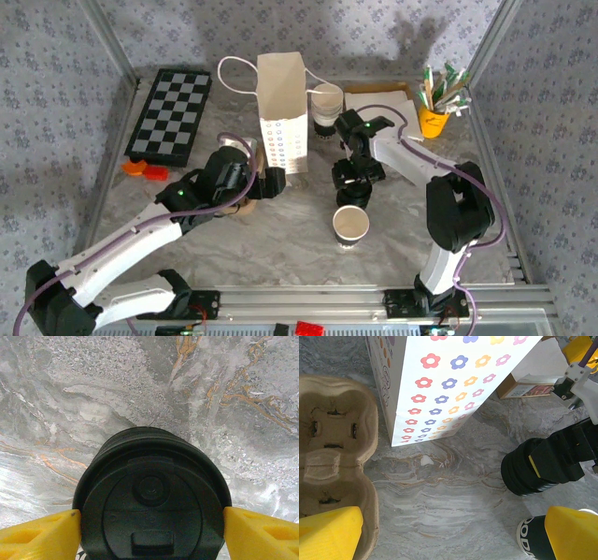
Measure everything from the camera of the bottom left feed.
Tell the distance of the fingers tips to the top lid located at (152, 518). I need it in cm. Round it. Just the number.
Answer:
1
